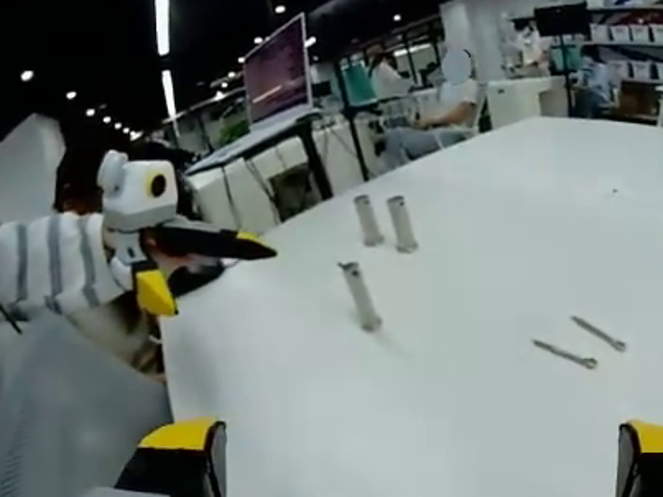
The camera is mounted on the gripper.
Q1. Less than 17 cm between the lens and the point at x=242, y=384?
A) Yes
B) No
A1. B

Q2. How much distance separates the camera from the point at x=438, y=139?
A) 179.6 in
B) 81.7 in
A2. B

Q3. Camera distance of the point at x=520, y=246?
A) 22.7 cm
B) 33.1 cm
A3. B

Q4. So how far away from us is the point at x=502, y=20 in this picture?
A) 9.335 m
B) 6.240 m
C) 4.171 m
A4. C

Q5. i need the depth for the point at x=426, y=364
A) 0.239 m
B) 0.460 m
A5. A

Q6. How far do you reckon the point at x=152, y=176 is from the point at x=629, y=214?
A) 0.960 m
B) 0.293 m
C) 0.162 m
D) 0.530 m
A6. D

